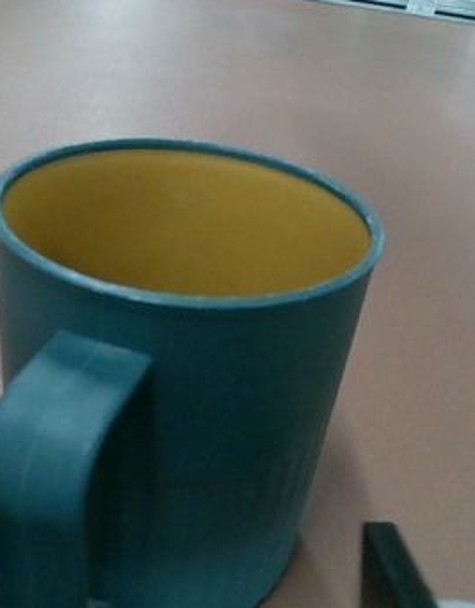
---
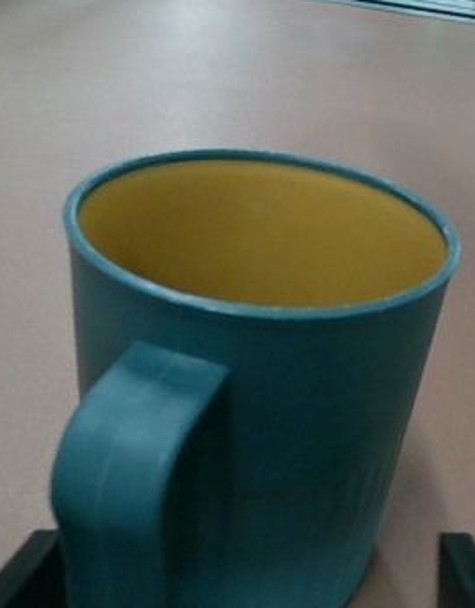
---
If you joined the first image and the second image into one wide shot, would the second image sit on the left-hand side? Yes
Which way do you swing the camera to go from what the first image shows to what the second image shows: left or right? Left
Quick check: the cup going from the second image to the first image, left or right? Left
